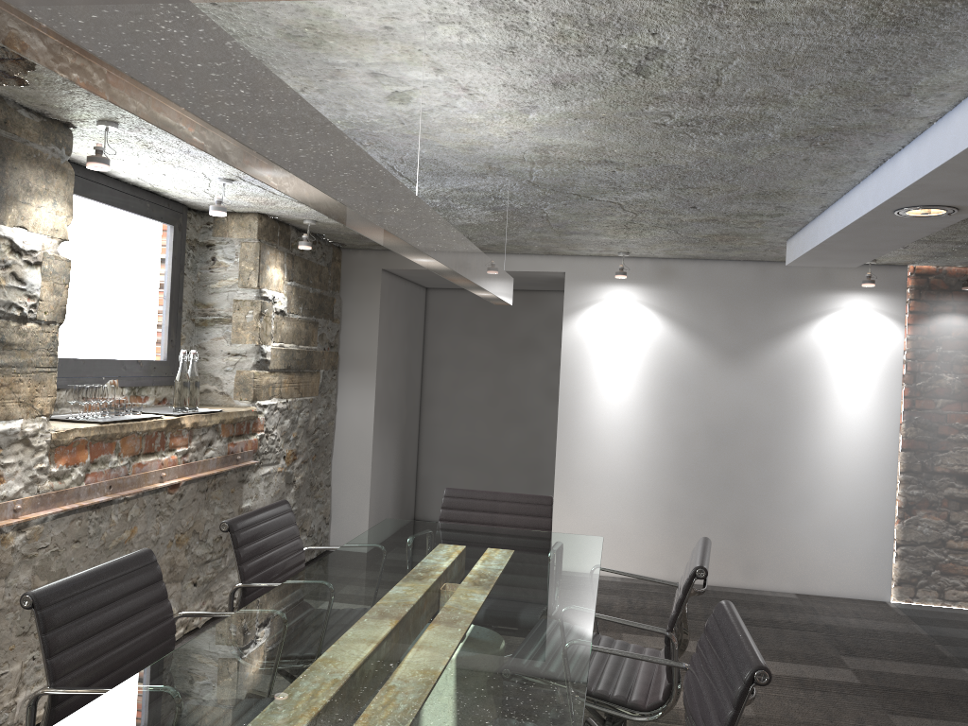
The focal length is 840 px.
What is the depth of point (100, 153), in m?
2.87
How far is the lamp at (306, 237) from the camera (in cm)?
479.9
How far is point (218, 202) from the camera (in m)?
3.73
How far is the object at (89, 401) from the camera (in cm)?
338.7
